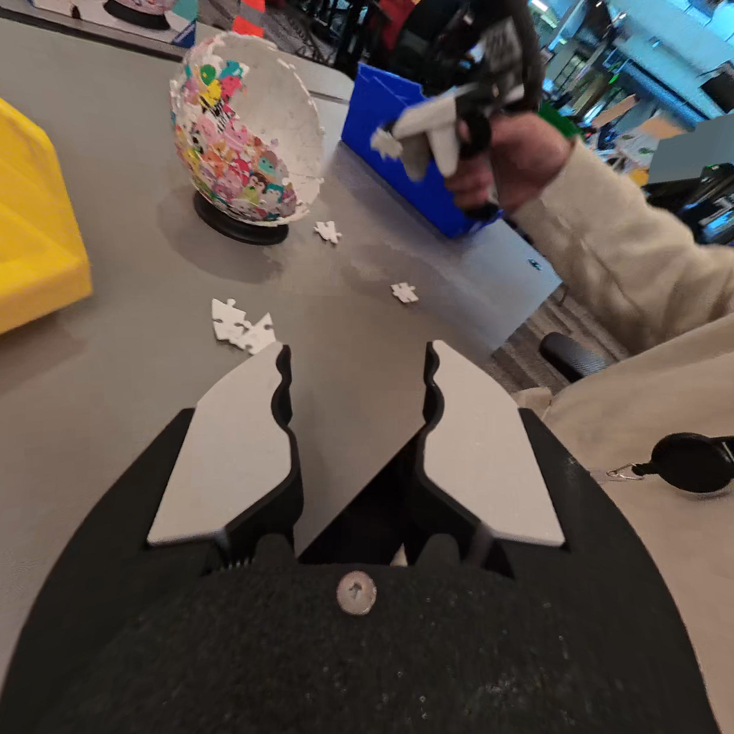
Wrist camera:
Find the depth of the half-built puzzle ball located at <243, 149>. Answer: Approx. 22.8 cm
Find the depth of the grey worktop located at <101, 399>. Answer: Approx. 17.7 cm
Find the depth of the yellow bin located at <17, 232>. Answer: Approx. 16.2 cm
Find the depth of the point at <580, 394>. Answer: Approx. 32.3 cm
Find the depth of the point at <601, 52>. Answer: Approx. 493.6 cm
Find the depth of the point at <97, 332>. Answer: Approx. 19.6 cm
